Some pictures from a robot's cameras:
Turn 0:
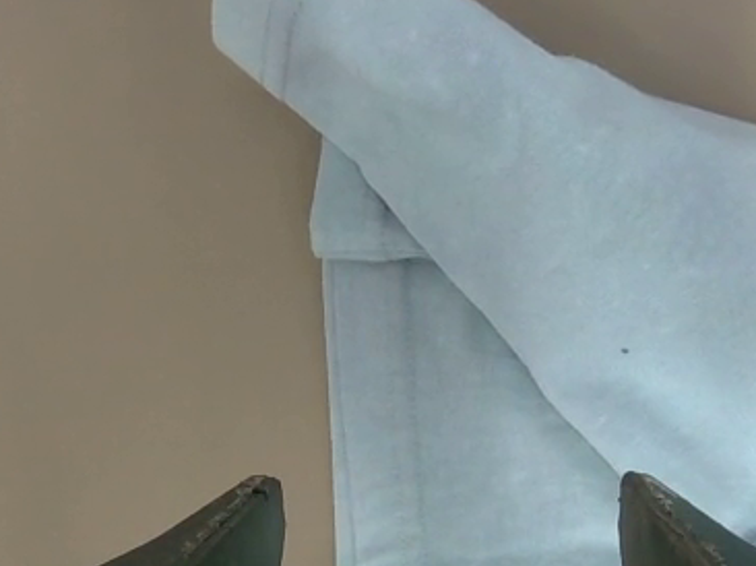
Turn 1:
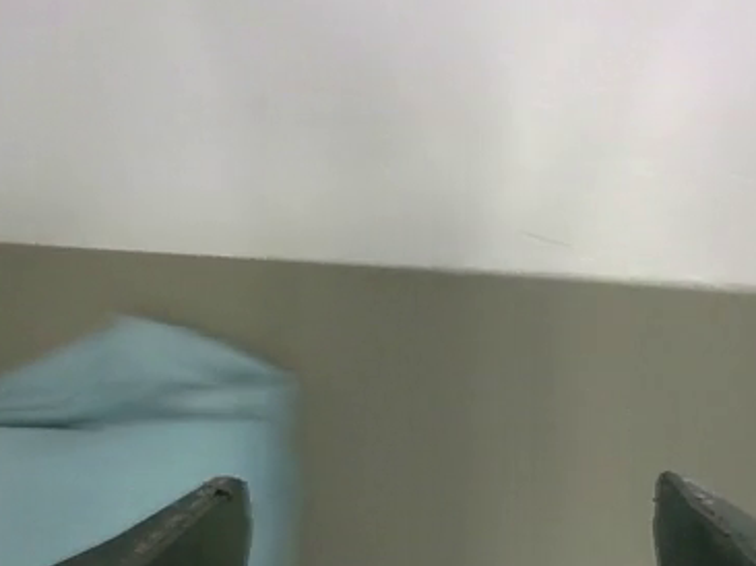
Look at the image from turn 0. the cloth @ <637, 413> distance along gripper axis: 6 centimetres
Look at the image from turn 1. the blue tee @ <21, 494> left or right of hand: left
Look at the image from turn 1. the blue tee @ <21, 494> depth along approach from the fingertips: 11 centimetres
